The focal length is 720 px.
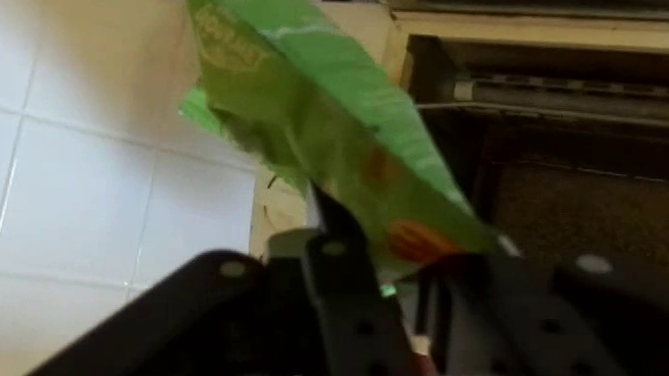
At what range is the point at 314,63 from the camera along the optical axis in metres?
0.139

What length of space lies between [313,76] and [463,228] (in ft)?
0.128

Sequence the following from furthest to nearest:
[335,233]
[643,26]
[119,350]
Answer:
1. [643,26]
2. [335,233]
3. [119,350]

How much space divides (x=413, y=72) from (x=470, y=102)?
7.3cm

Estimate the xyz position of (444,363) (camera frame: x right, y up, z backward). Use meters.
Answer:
(0.019, -0.030, -0.132)

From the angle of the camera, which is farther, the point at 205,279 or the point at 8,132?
the point at 8,132

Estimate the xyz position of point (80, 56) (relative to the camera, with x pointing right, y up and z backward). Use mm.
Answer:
(-188, 97, -510)

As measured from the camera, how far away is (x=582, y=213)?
0.591 metres

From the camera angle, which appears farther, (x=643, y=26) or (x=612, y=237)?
(x=612, y=237)

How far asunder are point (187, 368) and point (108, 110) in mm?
457

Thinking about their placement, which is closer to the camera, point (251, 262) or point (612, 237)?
point (251, 262)

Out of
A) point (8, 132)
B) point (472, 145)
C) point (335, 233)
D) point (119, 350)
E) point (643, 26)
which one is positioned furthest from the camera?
point (472, 145)

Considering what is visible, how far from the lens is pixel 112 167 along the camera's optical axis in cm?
53.4

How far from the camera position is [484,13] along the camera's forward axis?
411 mm

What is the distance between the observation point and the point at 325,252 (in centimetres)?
12.9

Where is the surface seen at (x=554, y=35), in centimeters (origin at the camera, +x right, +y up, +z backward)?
(11.3, 8.0, -38.7)

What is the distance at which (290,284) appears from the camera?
0.127m

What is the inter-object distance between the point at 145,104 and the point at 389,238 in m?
0.445

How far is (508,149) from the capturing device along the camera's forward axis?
0.599 metres

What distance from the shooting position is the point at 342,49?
14.6cm

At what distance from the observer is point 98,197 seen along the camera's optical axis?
530mm

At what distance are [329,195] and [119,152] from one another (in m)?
0.423

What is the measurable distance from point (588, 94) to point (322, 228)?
37.7 cm
